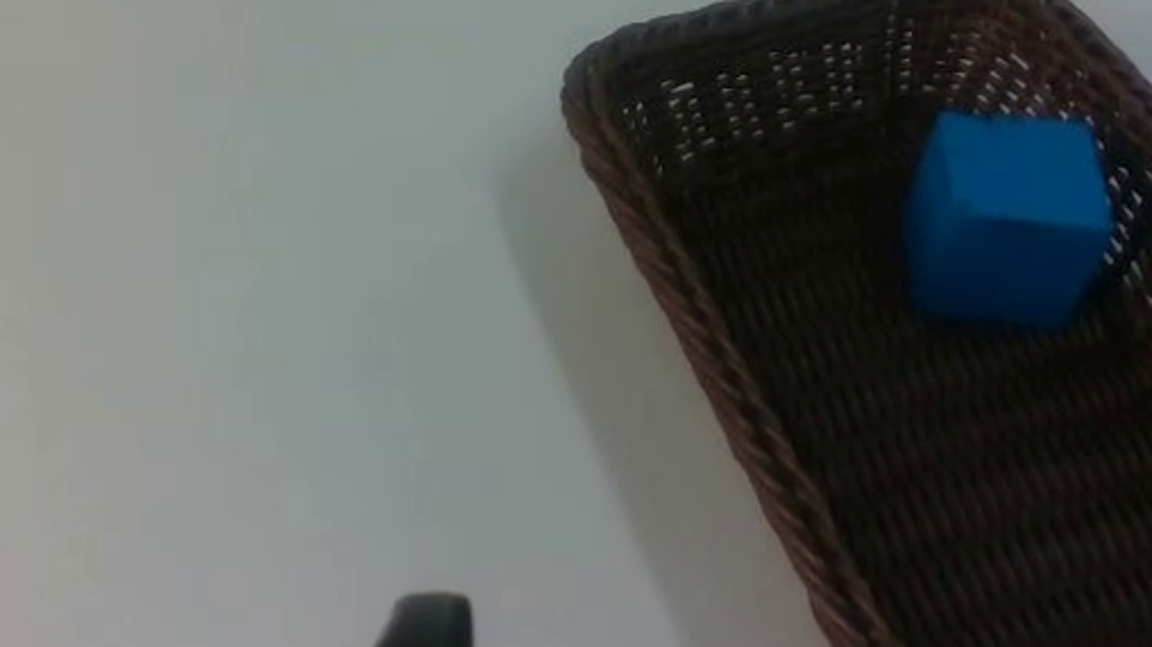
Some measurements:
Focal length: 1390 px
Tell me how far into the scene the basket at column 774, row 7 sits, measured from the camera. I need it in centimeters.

Approx. 51.5cm

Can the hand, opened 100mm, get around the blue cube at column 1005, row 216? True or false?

True

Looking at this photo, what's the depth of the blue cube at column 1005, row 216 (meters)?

Approx. 0.445m

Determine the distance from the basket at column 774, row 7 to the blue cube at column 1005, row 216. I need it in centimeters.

Approx. 12.3cm

